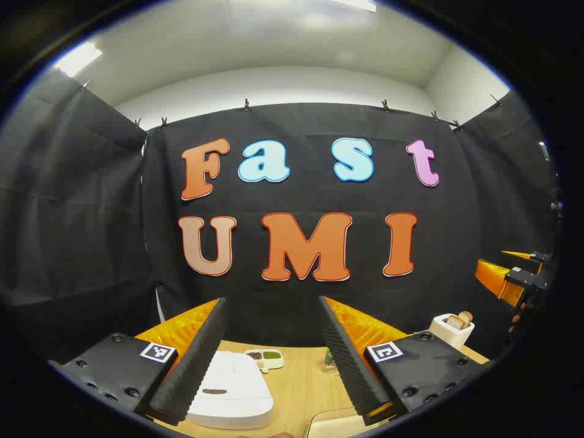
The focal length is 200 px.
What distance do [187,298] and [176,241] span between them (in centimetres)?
36.2

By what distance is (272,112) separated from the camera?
0.869 meters

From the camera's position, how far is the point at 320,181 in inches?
30.35

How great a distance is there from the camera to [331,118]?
82.2 cm

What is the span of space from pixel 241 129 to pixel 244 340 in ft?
3.931

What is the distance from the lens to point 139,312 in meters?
0.653

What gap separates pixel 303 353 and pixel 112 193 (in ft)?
3.970

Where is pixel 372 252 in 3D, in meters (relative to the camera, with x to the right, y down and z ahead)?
(0.319, 0.145, 0.709)

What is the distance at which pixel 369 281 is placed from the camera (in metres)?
0.695

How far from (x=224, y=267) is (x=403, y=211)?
2.652ft

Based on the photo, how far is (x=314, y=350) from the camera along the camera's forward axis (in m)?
0.656

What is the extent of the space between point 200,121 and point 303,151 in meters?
0.672

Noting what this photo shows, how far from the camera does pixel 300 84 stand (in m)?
1.021

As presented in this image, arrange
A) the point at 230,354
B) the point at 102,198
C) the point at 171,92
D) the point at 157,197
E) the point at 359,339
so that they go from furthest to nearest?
the point at 171,92, the point at 157,197, the point at 102,198, the point at 230,354, the point at 359,339

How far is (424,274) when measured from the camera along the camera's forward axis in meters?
0.640

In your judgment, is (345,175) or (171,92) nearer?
(345,175)

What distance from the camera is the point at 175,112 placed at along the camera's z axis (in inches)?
38.36

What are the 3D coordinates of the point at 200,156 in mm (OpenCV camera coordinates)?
(-463, -371, 876)

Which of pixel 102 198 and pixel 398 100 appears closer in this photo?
pixel 102 198

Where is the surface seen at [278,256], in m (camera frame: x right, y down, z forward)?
(-0.050, 0.167, 0.747)

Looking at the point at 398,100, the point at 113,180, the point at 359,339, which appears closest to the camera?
the point at 359,339

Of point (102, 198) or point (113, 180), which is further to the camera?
point (113, 180)

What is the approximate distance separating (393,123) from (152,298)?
1.666 m
